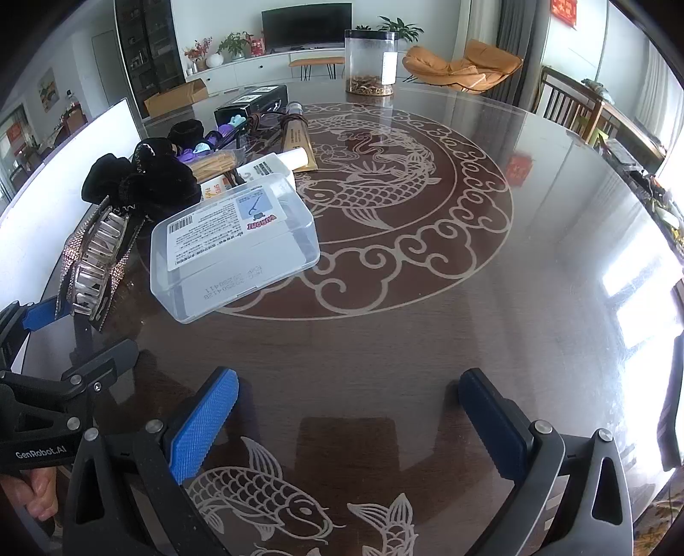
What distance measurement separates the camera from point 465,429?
0.336ft

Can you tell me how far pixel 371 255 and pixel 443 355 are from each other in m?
0.07

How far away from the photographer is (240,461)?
0.314 ft

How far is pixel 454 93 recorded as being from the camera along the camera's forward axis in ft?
1.29

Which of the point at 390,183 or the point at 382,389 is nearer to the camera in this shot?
the point at 382,389

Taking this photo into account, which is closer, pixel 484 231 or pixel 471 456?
pixel 471 456

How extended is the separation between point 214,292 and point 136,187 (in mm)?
101

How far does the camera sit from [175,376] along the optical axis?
0.380ft

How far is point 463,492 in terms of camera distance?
0.09m

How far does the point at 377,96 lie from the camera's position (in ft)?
1.11

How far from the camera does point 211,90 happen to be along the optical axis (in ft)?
6.53

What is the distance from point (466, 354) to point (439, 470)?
0.06 meters

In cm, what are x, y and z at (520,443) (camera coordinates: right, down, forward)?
(5.4, 4.6, 5.8)

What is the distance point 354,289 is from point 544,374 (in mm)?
122

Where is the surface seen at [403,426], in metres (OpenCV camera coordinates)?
(0.026, 0.059, 0.105)

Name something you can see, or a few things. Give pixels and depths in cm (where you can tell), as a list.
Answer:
- table (427,324): 13.2 cm
- clear plastic box (231,243)

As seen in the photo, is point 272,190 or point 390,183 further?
point 390,183

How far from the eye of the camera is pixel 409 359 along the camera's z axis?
0.12m
